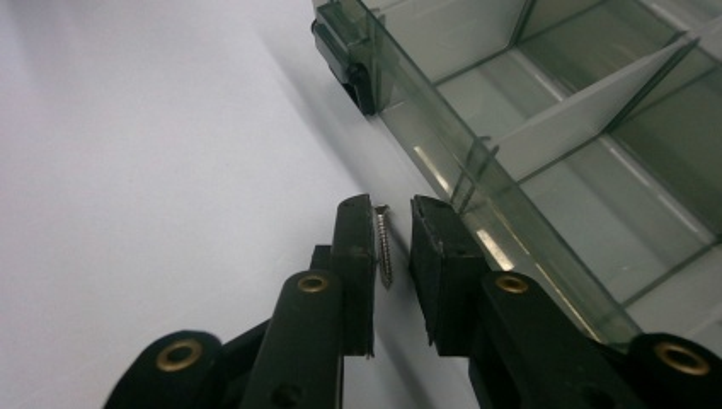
| the black latch at [344, 58] depth from viewpoint | 0.11 meters |
| the point at [75, 166] depth estimate | 0.13 meters |
| Euclidean distance the point at [389, 207] to the black latch at [344, 58] | 0.05 meters |
| the point at [33, 195] distance to camera | 0.13 meters |
| the point at [53, 103] camera range | 0.15 meters |
